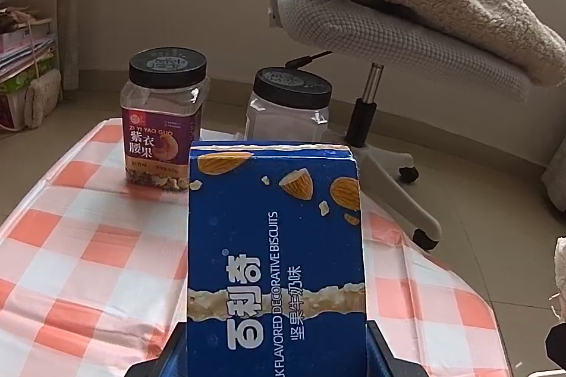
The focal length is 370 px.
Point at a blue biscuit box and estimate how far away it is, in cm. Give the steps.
Position in the image: (276, 288)
Endpoints: (186, 296), (365, 292)
Size in pixels = √((365 - 186)² + (296 - 292)²) = 179 px
Physical size ≈ 5.3 cm
Depth = focal length × physical size / size in pixels = 370 × 5.3 / 179 = 11.0 cm
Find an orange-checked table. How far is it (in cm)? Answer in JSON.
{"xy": [59, 299], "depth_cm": 32.1}
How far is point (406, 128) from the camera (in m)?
1.306
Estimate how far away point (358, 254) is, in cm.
11.0
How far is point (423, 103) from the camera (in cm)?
123.9
